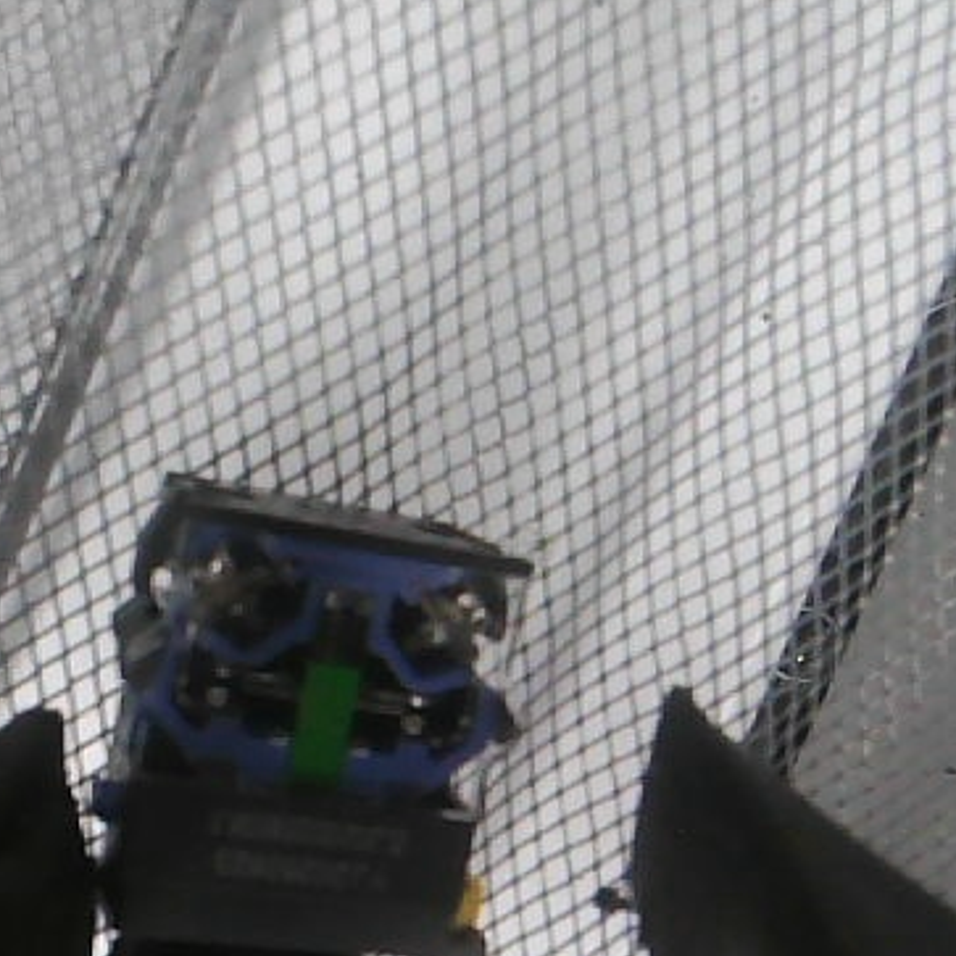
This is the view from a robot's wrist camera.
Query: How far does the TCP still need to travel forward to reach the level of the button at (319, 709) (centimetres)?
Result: 1.0 centimetres
